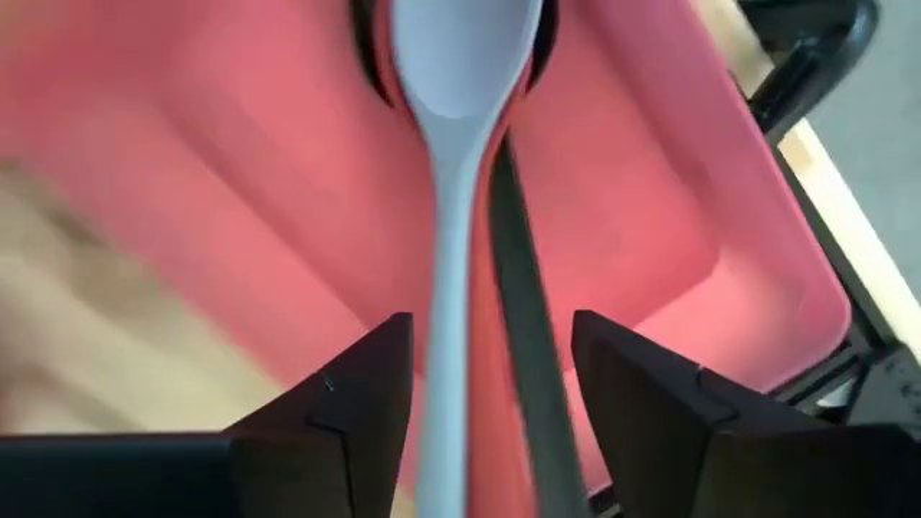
The approach depth from the fingertips to the grey spoon at (448,171) is about 2.8 inches.
Judging by the wrist camera, the tool tip reaches alignment with the grey spoon at (448,171) by moving up.
The black spoon at (525,324) lies to the gripper's right.
Only counting the approach direction, the black spoon at (525,324) is forward of the fingertip plane by 2.6 inches.
